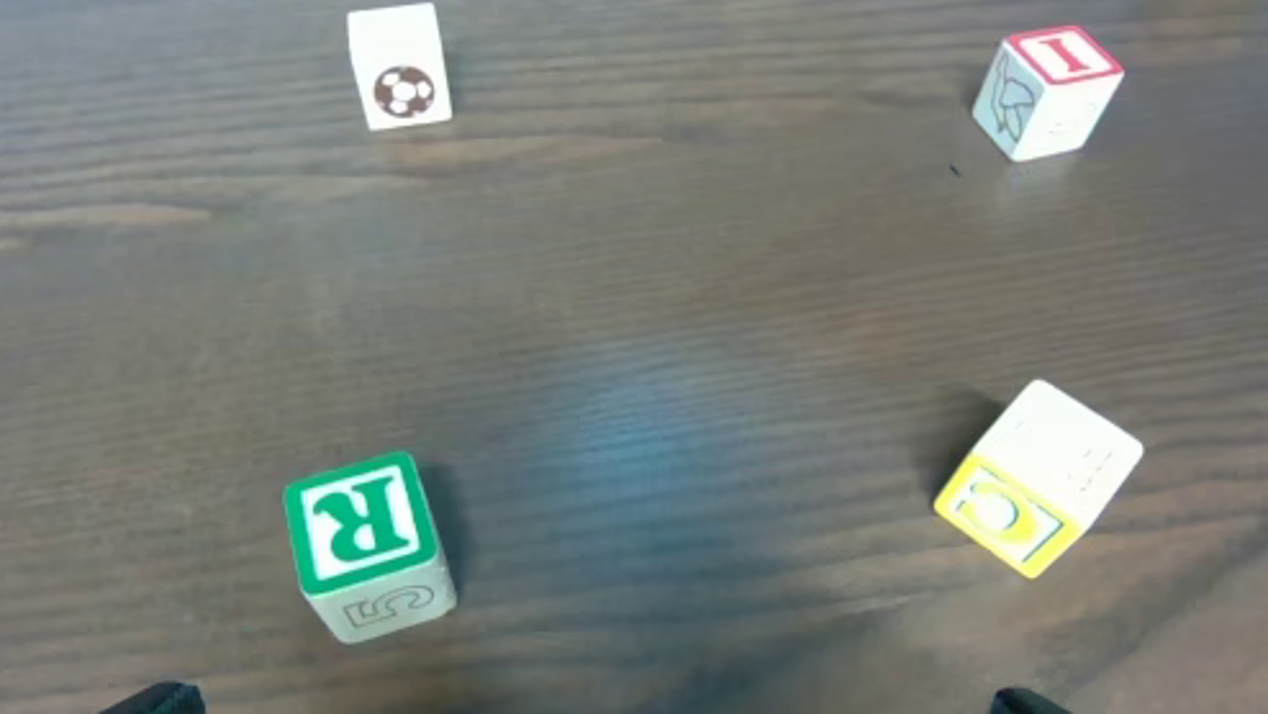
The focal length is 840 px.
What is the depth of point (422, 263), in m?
0.268
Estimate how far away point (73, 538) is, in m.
0.216
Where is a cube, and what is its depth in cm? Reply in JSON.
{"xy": [1056, 75], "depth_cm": 27.0}
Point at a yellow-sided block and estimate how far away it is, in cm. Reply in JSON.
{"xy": [999, 512], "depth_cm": 20.0}
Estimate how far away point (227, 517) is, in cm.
21.9
